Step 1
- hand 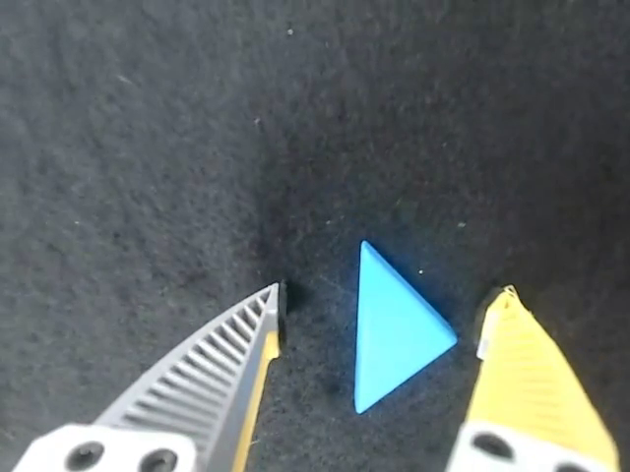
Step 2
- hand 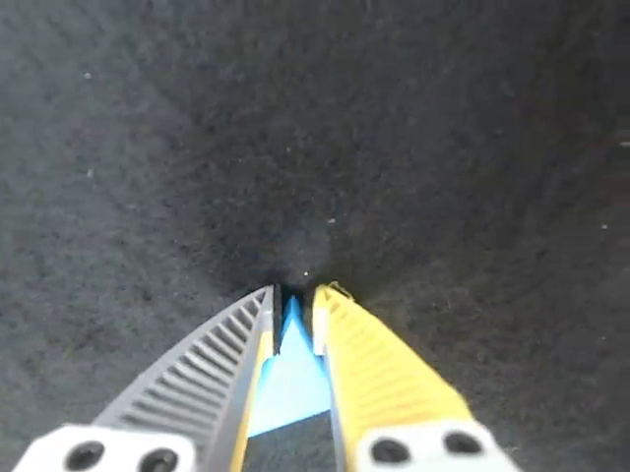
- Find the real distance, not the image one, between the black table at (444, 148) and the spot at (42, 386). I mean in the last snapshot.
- about 11.4 centimeters
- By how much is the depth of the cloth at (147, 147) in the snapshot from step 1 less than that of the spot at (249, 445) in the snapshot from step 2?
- 2.7 centimeters
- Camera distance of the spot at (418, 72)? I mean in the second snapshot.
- about 8.1 centimeters
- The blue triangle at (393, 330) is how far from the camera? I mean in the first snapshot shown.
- about 10.6 centimeters
